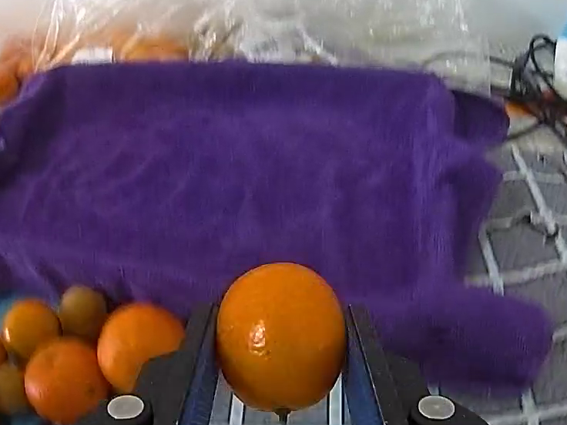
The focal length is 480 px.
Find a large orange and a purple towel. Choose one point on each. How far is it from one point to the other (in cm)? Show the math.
Large orange: at (281, 317), depth ~ 10.1 cm
Purple towel: at (149, 182), depth ~ 30.4 cm
Offset across the image ~ 9.4 cm
Depth offset = 30.4 - 10.1 = 20.3 cm
Straight-line distance = sqrt(offset across the image**2 + depth offset**2) = sqrt(9.4**2 + 20.3**2) = 22.4 cm
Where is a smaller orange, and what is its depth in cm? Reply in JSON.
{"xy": [63, 383], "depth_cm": 17.7}
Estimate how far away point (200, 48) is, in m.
0.39
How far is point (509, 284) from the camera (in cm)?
21.9
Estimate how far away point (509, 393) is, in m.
0.18
